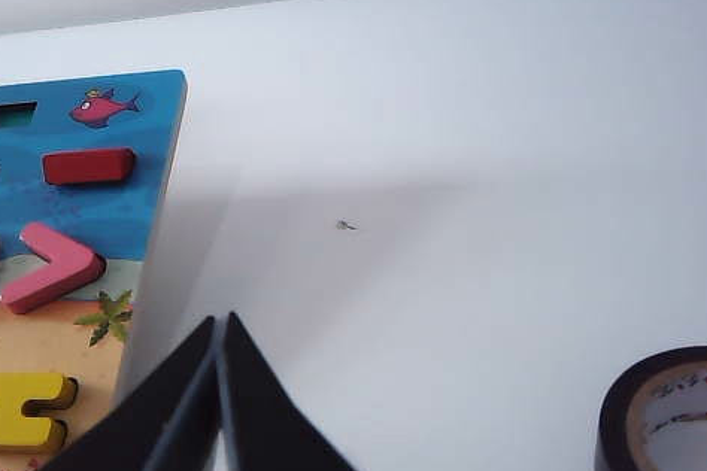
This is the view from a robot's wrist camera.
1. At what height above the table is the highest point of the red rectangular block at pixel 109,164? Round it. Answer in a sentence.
It reaches 6 centimeters.
